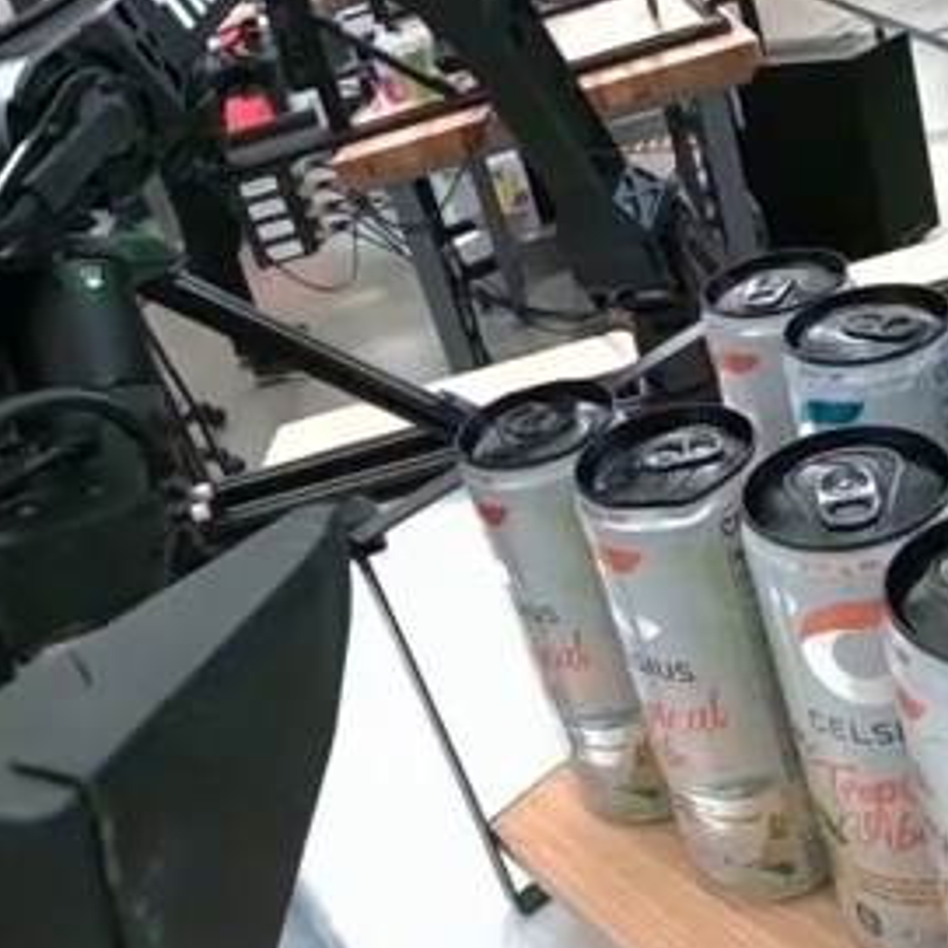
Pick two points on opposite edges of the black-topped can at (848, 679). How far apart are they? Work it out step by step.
Actual size ≈ 13.9 cm
Edge pixels: (845, 910), (852, 427)
Size in the image = sqrt((852 - 845)^2 + (910 - 427)^2) = 483 px
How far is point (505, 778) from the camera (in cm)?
50.4
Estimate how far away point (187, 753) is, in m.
0.068
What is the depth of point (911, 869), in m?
0.299
